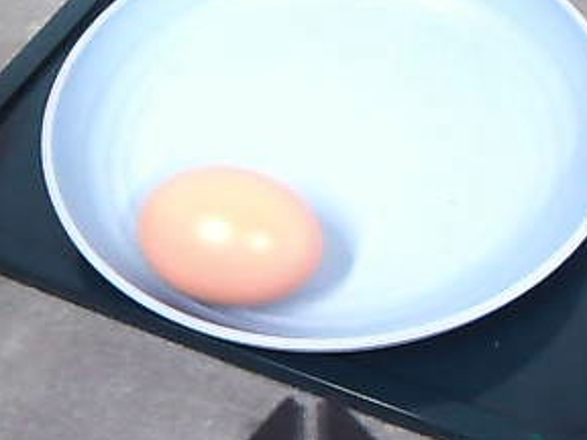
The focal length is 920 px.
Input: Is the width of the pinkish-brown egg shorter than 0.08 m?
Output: yes
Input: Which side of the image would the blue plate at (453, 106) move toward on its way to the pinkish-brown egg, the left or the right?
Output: left
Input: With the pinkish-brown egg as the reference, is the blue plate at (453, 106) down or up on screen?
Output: up
